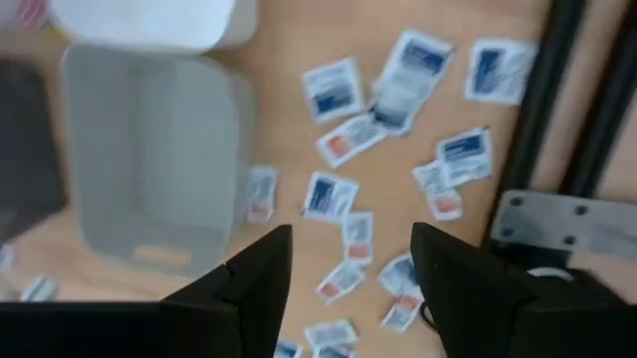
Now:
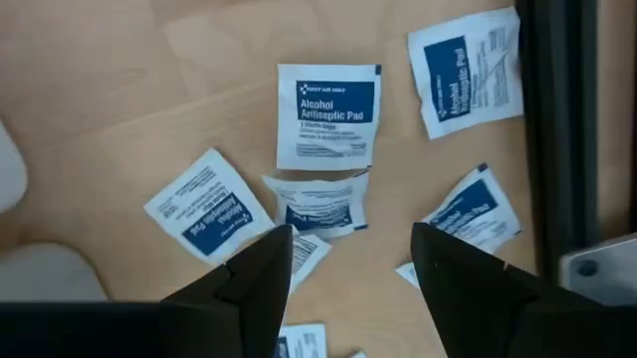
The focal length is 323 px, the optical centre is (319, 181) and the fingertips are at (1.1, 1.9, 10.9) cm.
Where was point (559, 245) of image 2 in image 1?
[508, 187]
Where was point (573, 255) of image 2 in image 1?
[512, 191]
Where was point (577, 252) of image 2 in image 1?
[515, 191]
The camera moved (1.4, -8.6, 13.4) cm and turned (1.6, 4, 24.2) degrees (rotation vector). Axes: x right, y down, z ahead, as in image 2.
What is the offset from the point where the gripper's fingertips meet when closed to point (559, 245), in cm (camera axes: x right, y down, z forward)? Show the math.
Match in image 1: (508, 187)
Lens distortion: small
Without the rotation = (508, 187) rotated by (-1.6, -4, -24.2) degrees = (467, 125)
Disparity in y = 125 - 245 = -120 px
Pixels from centre = 125 - 181 = -56 px
Depth = (focal length * move down - pixels from centre * move ahead) / disparity = (323 * (-8.6) - (-56) * 13.4) / (-120) = (-2777.8 - (-750.4)) / (-120) = -2027.4 / (-120) = 16.9 cm
Right of the camera ~ 12.8 cm
Down from the camera ~ 3.4 cm
From the fingertips = (right, down, depth) - fingertips = (12.8, 3.4, 16.9) - (1.1, 1.9, 10.9) = (11.7, 1.5, 6.0) cm
Between the fingers? no
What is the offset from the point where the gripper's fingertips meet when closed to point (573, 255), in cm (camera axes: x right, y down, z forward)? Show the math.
Match in image 1: (512, 191)
Lens distortion: small
Without the rotation = (512, 191) rotated by (-1.6, -4, -24.2) degrees = (472, 127)
Disparity in y = 127 - 255 = -128 px
Pixels from centre = 127 - 181 = -54 px
Depth = (focal length * move down - pixels from centre * move ahead) / disparity = (323 * (-8.6) - (-54) * 13.4) / (-128) = (-2777.8 - (-723.6)) / (-128) = -2054.2 / (-128) = 16.0 cm
Right of the camera ~ 12.8 cm
Down from the camera ~ 3.7 cm
From the fingertips = (right, down, depth) - fingertips = (12.8, 3.7, 16.0) - (1.1, 1.9, 10.9) = (11.7, 1.8, 5.1) cm
Between the fingers? no
